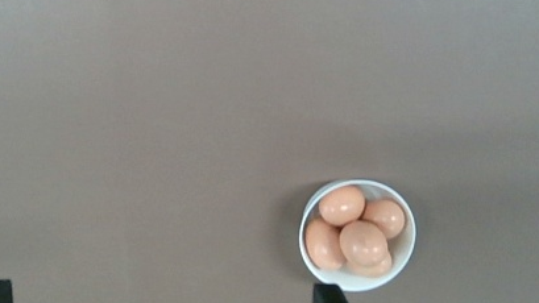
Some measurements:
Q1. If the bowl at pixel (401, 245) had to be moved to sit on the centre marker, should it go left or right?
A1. Left.

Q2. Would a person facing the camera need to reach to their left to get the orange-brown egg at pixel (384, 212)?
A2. Yes.

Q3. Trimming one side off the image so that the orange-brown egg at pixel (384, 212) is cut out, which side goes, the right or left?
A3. Right.

